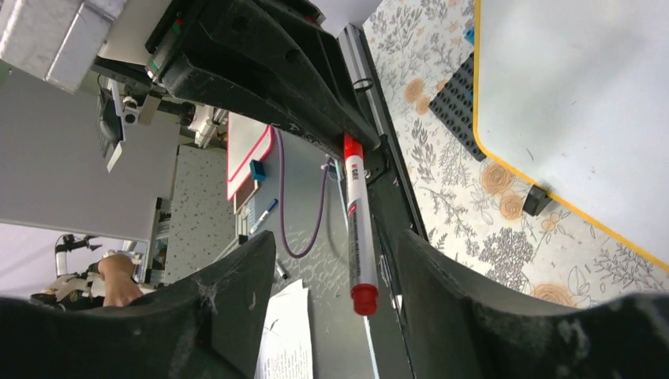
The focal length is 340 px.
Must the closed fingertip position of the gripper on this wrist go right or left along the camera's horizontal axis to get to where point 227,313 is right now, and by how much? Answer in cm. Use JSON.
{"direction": "left", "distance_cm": 2.7}

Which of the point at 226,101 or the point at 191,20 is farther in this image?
the point at 226,101

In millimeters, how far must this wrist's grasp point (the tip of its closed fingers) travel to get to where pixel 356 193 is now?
31

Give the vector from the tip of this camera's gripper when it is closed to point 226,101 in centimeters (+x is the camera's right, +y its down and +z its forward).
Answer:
(-5.8, -6.7, 3.1)

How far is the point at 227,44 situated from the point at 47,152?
8.230 feet

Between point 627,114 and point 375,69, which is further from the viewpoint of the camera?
point 375,69

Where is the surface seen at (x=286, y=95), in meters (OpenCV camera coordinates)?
(-0.030, -0.057, 0.198)

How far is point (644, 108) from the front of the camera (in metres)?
0.213

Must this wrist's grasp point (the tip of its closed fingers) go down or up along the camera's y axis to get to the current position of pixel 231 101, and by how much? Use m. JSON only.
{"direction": "up", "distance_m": 0.067}

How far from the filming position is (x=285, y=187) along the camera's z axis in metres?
0.806

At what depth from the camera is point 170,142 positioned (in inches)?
98.34

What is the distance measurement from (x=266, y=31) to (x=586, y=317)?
160 mm

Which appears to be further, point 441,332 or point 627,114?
point 627,114

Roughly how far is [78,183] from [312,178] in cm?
201.1

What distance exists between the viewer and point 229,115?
1.310 m

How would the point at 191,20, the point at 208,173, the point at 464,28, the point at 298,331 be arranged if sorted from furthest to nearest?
the point at 208,173 > the point at 298,331 > the point at 464,28 > the point at 191,20

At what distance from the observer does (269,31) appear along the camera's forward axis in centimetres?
15.7

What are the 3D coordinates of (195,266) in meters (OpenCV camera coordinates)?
(-0.902, 0.461, 2.150)

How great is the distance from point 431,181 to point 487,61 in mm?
186

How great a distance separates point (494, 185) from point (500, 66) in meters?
0.143

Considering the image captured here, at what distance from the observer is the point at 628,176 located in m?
0.243

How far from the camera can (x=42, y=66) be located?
4.39 inches

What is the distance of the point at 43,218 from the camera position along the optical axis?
6.158 feet

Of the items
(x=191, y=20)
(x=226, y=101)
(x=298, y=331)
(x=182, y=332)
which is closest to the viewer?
(x=182, y=332)

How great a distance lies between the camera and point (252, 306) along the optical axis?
0.359 feet

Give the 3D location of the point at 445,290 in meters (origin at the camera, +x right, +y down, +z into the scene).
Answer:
(0.026, 0.024, 0.082)
